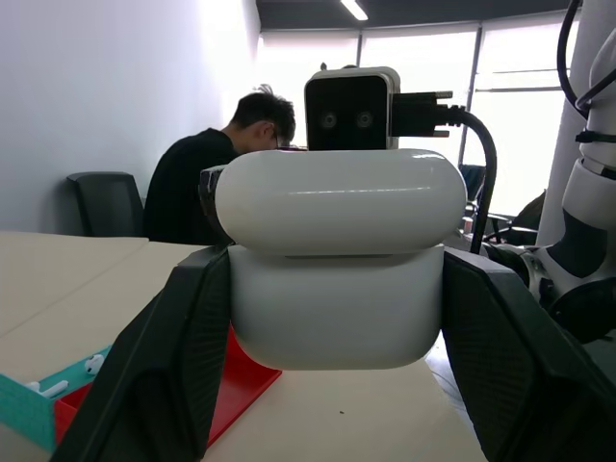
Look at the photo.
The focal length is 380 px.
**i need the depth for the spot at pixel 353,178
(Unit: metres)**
0.079 m

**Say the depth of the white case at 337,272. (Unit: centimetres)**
8.5 cm

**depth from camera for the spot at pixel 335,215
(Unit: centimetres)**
7.8 cm

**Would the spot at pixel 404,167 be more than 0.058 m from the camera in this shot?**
Yes

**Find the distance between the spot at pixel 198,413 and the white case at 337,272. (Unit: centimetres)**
3.9 cm

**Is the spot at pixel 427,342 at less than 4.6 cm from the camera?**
No

